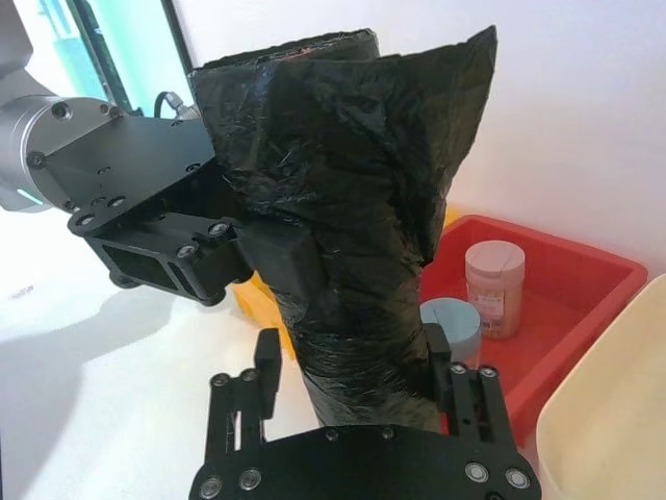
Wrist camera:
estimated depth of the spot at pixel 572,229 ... 39.3 cm.
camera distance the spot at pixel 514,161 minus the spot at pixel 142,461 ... 6.2 cm.
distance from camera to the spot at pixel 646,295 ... 30.0 cm.
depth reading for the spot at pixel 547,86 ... 35.3 cm.
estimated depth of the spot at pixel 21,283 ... 64.6 cm.
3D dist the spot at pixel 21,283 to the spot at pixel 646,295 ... 80.9 cm.
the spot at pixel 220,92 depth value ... 9.0 cm.
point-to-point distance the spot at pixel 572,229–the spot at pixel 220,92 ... 39.7 cm.
